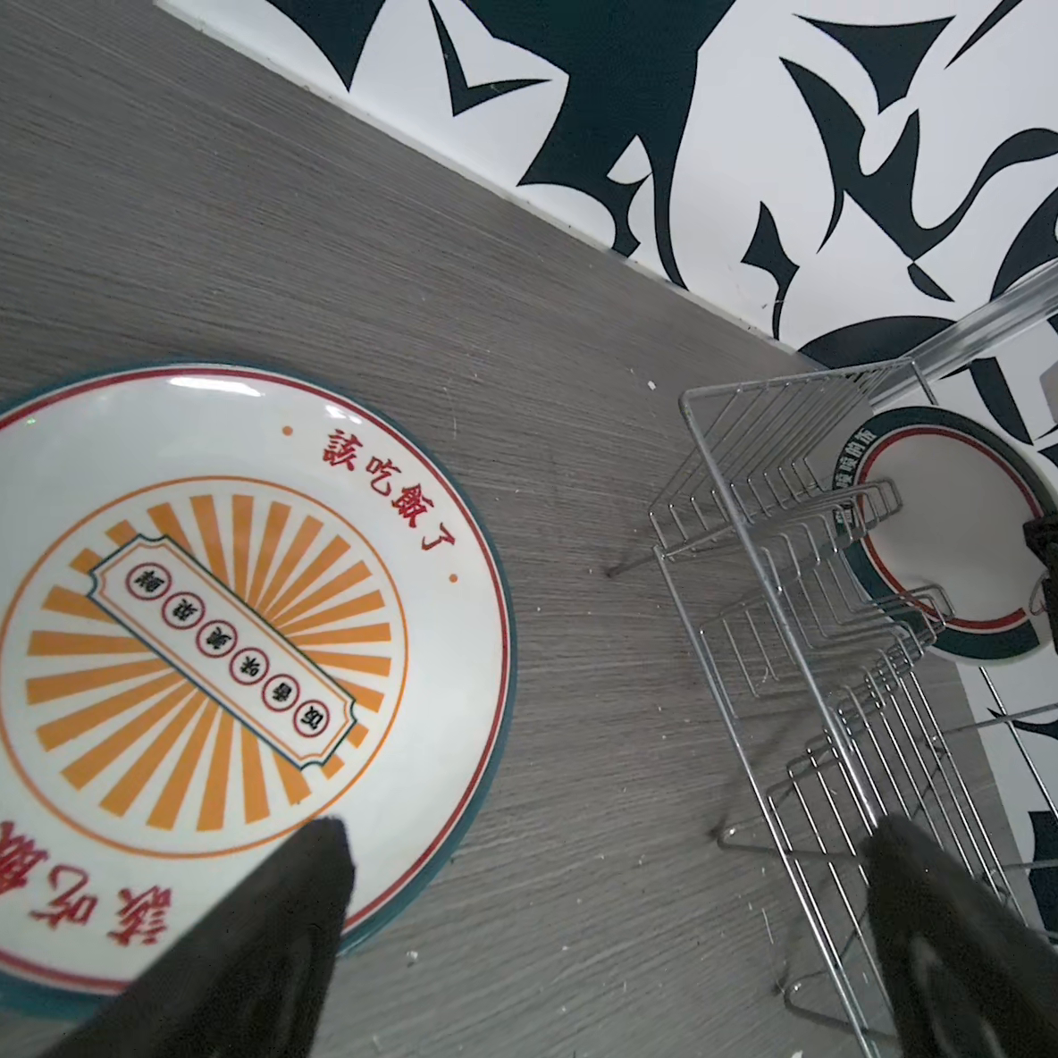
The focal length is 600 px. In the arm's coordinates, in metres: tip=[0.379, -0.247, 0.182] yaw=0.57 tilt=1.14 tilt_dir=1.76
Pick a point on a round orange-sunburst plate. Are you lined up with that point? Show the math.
Round orange-sunburst plate: at (158, 631)
Where the gripper would land if it went straight down: (289, 886)
Error right in the image: about -0.061 m
Error up in the image: about 0.071 m
Image right, in the arm's axes = (cos(yaw), sin(yaw)) = (cos(0.57), sin(0.57)) = (0.842, 0.540)
Image up, in the arm's axes = (-sin(yaw), cos(yaw)) = (-0.540, 0.842)
Move = error right * image right + error up * image up = -0.061 * (0.842, 0.540) + 0.071 * (-0.540, 0.842) = (-0.090, 0.027) m
Target = tip + move = (0.379, -0.247) + (-0.090, 0.027) = (0.289, -0.220) m
Distance to move = sqrt((-0.090)^2 + 0.027^2) = 0.094 m
Lined up (within 0.02 m)? 0.094 >= 0.02, so no
